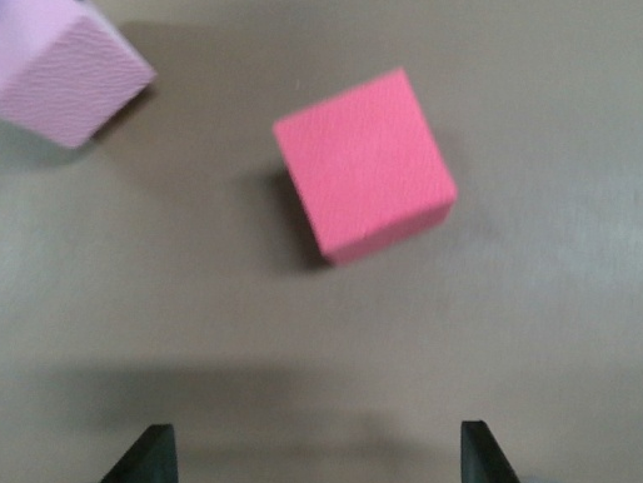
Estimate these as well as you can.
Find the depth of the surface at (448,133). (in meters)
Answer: It's 0.255 m away.
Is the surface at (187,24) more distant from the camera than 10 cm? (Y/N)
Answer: Y
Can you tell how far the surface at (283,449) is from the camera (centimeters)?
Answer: Around 24.3 cm.
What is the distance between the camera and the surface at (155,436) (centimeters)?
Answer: About 13.9 cm from the camera.
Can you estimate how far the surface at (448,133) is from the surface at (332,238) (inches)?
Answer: My estimate is 4.1 in.
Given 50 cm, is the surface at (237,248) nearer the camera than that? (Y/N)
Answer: Y
